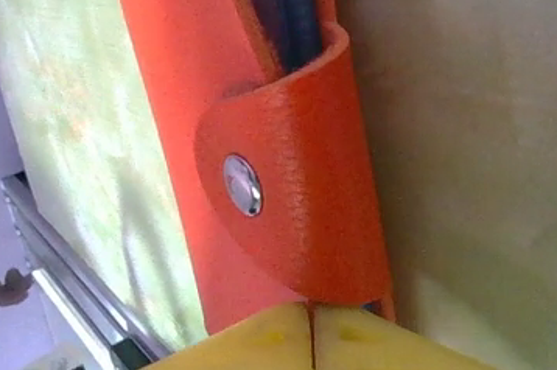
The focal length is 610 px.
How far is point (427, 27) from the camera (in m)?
0.088
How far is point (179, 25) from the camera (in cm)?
11.1
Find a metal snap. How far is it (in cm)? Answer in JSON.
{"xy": [243, 185], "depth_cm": 9.6}
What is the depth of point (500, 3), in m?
0.077
